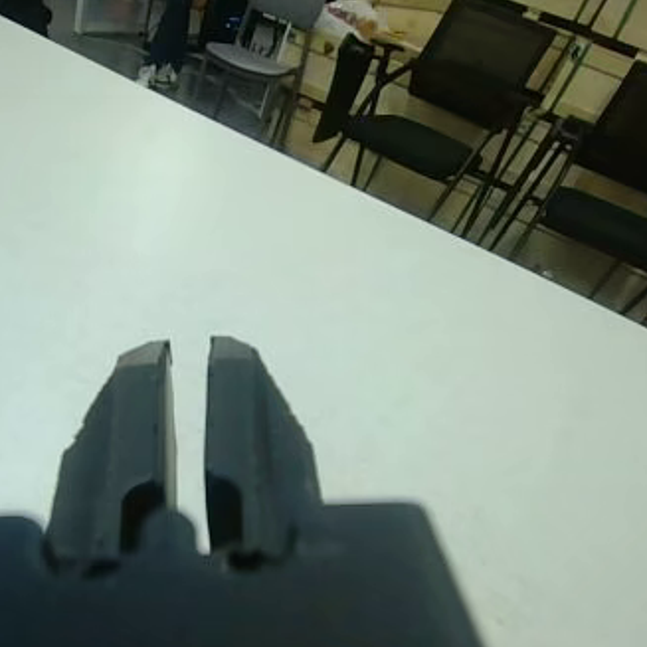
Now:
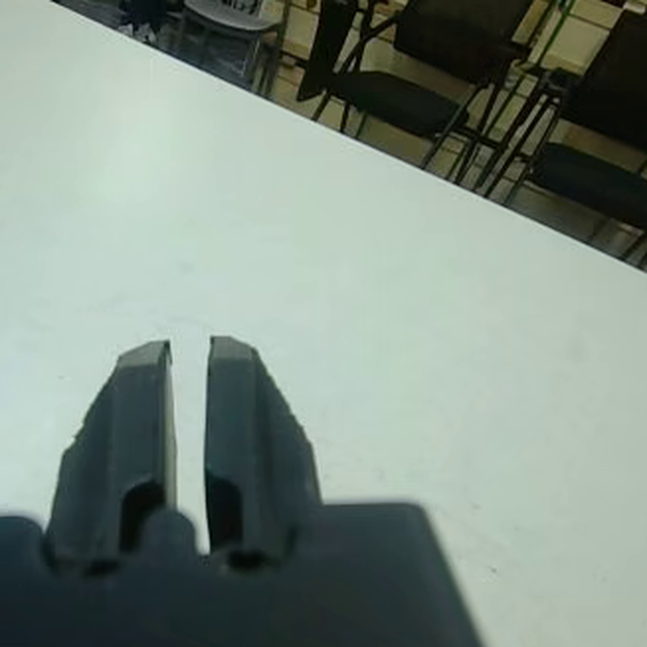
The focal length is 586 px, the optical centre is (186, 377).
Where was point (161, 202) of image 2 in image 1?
[180, 252]
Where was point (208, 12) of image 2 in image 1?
[228, 56]
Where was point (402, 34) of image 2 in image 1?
[417, 80]
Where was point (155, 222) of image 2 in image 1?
[174, 271]
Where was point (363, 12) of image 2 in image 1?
[379, 59]
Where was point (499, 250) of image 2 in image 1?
[502, 302]
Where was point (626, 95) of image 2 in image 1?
[637, 143]
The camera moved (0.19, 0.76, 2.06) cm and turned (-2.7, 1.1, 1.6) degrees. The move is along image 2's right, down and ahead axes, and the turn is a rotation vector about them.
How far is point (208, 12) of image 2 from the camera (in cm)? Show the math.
In image 1: (228, 56)
Lens distortion: small
Without the rotation = (228, 56) rotated by (2.7, -1.1, -1.6) degrees = (208, 19)
Parallax in y = 19 - 12 = 7 px, too small to triangulate
Depth by eye ≈ 221.1 cm
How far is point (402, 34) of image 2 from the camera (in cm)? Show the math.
In image 1: (417, 80)
Lens distortion: small
Without the rotation = (417, 80) rotated by (2.7, -1.1, -1.6) degrees = (401, 40)
Parallax in y = 40 - 34 = 6 px, too small to triangulate
Depth by eye ≈ 208.5 cm
